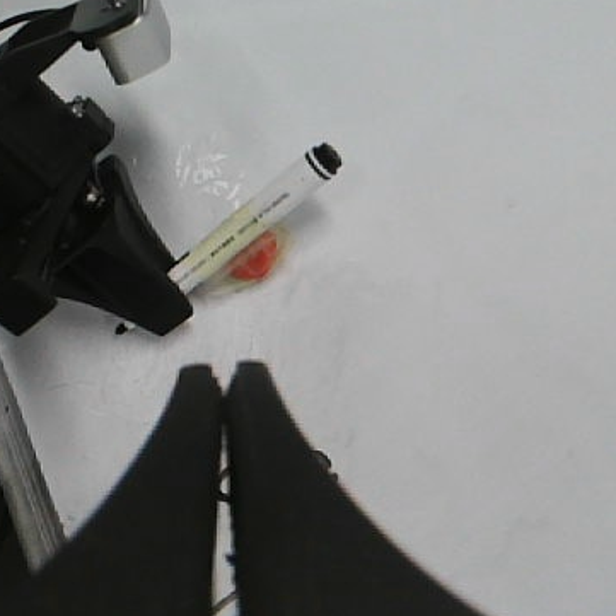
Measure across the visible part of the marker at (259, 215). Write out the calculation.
Actual size ≈ 9.5 cm
Endpoints: (179, 285), (337, 150)
Size in the image = sqrt((337 - 179)^2 + (285 - 150)^2) = 208 px
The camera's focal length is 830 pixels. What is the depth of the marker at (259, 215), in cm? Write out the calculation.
Depth = focal length * actual size / size in the image = 830 * 9.5 / 208 = 37.9 cm
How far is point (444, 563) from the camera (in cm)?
31.0
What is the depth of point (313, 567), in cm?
6.6
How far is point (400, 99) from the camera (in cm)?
39.0
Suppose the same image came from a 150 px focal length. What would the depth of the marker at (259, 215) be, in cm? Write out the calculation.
Depth = focal length * actual size / size in the image = 150 * 9.5 / 208 = 6.9 cm
